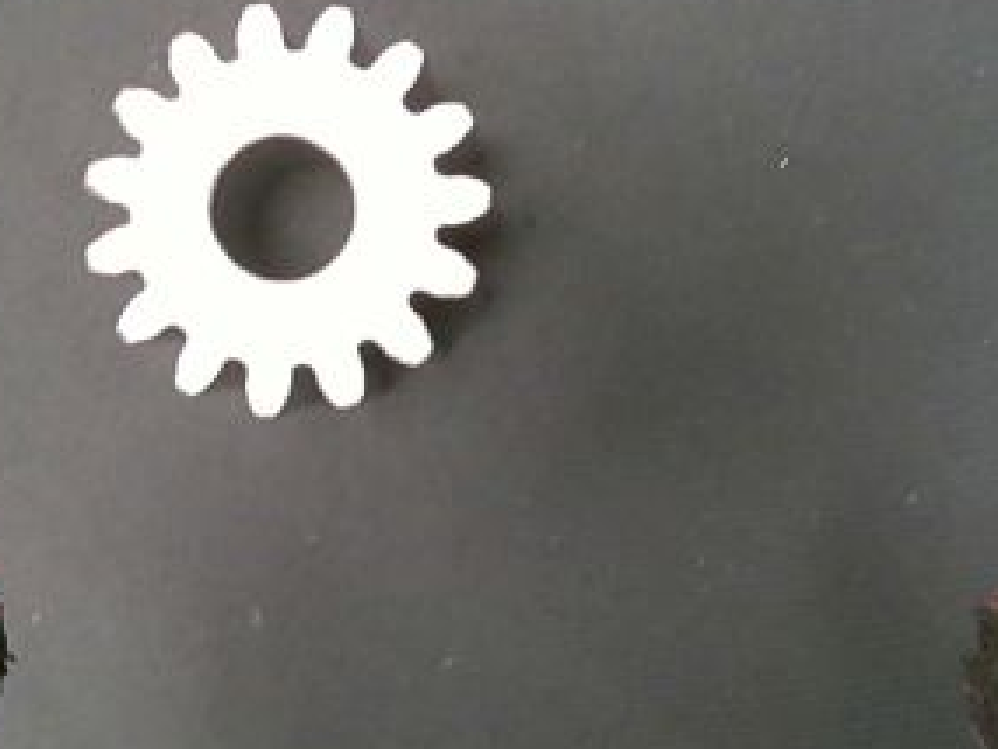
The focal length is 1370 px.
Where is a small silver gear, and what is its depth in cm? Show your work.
Position in the image: (313, 92)
Edges: (177, 100), (430, 352)
Size in pixels = sqrt((430 - 177)**2 + (352 - 100)**2) = 357 px
True size ~ 3.7 cm
Depth = focal length * true size / size in pixels = 1370 * 3.7 / 357 = 14.2 cm
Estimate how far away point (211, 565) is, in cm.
16.4
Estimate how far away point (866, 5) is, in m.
0.157
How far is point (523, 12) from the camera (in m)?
0.162
